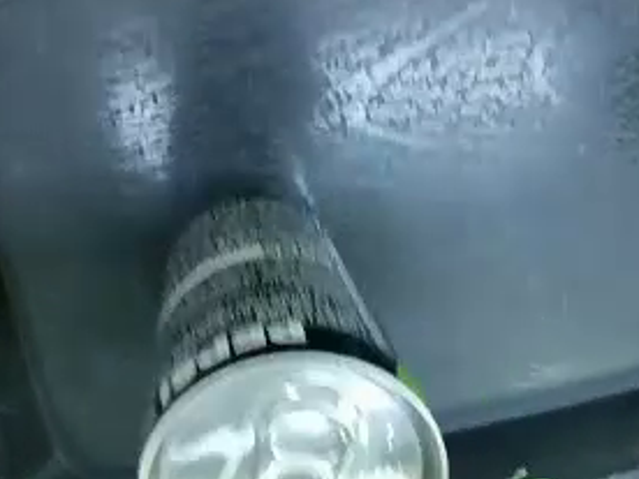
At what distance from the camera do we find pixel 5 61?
231mm

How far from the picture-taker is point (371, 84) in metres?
0.249

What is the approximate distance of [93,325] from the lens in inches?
10.34

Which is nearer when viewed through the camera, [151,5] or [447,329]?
[151,5]

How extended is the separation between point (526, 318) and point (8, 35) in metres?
0.187

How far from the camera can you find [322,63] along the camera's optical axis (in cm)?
24.5

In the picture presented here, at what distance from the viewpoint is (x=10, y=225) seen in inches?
9.76

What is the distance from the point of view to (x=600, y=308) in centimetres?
27.9

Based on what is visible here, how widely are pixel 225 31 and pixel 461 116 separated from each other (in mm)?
76

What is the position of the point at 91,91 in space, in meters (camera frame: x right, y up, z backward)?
(-0.066, 0.044, -0.238)

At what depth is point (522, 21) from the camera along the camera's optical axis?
0.248 m

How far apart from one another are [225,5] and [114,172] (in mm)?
60

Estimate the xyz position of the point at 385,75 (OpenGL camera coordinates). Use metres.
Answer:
(0.020, 0.049, -0.248)

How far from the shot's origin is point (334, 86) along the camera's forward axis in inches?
9.74

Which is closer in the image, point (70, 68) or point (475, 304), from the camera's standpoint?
point (70, 68)
